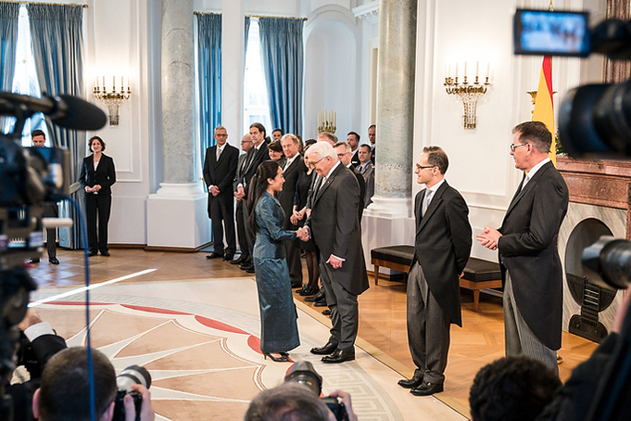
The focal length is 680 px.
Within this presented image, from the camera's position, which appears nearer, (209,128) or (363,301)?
(363,301)

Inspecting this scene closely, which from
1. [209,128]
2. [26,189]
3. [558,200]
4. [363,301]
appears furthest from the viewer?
[209,128]

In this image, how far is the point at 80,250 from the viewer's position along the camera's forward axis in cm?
855

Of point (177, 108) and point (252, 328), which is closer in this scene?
point (252, 328)

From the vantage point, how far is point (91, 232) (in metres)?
8.07

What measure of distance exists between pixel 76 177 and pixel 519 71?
562cm

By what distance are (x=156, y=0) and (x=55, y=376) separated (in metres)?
7.87

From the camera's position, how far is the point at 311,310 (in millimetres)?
5790

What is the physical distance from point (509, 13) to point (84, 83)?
5.35 meters

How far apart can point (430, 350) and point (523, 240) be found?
0.88 m

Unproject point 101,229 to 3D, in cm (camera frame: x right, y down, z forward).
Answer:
(-257, 23, 800)

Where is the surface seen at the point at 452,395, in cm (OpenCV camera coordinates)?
(76, 103, 382)

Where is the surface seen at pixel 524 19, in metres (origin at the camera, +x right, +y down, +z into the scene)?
(0.32, -0.29, 1.06)

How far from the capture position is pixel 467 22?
631cm

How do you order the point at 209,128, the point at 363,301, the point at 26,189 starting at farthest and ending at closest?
the point at 209,128 > the point at 363,301 > the point at 26,189

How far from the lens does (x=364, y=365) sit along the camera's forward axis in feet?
14.2

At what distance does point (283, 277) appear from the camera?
4262 mm

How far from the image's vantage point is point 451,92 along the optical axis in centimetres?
636

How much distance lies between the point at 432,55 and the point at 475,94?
0.69 metres

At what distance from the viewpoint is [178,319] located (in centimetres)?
529

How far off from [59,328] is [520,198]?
134 inches

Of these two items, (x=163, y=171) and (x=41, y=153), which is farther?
(x=163, y=171)

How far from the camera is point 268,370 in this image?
4193 mm
